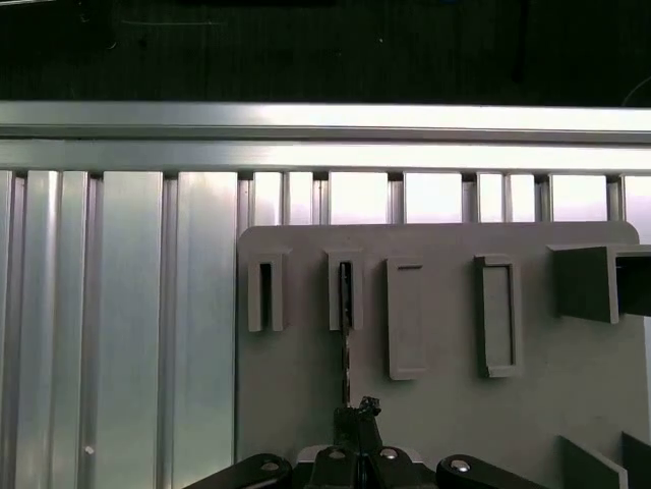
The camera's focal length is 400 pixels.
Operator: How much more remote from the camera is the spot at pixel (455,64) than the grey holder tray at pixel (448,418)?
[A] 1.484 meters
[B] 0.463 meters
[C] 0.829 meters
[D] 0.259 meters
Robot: C
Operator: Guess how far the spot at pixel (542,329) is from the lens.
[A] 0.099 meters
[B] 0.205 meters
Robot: B
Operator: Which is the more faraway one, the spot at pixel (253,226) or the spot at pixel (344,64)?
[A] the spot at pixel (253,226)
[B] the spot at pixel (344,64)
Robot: B
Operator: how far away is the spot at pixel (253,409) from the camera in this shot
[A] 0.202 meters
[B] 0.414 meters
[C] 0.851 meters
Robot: A
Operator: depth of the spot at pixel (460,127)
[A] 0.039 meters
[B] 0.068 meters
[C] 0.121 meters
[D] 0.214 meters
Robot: D
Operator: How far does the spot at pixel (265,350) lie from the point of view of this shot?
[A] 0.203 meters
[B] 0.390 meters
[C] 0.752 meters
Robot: A
